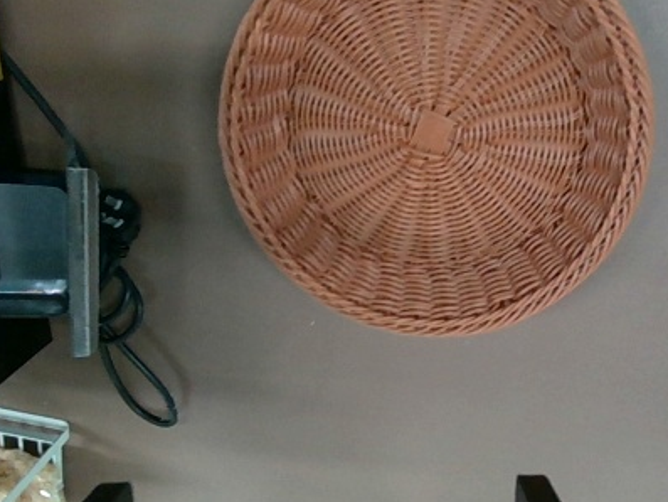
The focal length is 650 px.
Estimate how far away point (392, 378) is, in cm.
58.0
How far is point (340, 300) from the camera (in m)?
0.50
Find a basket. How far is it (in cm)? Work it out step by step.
Position in the image: (438, 105)
Edge pixels: (219, 118), (652, 118)
Size in the image = 652 - 219 = 433 px
Real size ≈ 28.9 cm
Distance = focal length · real size / size in the image = 650 · 28.9 / 433 = 43.4 cm
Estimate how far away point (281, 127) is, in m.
0.48
